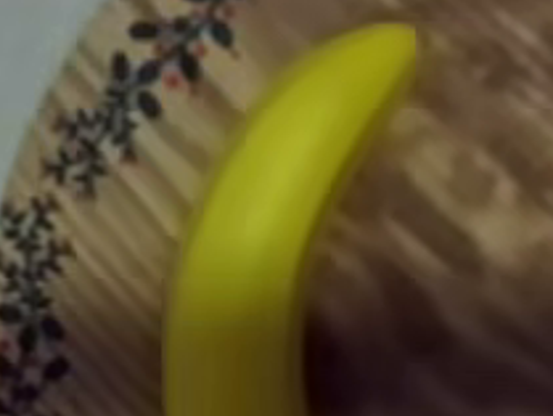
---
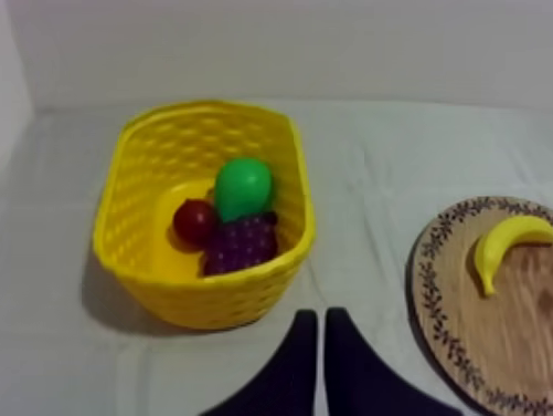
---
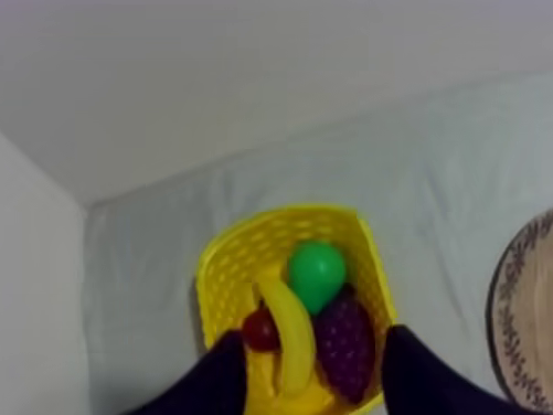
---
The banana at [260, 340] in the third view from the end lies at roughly 26.8 centimetres from the camera.
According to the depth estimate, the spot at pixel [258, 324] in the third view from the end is 26.8 centimetres from the camera.
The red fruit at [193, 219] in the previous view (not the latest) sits 42.0 centimetres from the camera.
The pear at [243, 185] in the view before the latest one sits 42.8 centimetres from the camera.
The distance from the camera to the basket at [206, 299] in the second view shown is 31.7 centimetres.
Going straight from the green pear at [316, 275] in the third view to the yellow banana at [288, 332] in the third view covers 7.1 centimetres.
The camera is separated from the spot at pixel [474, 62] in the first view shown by 27.0 centimetres.
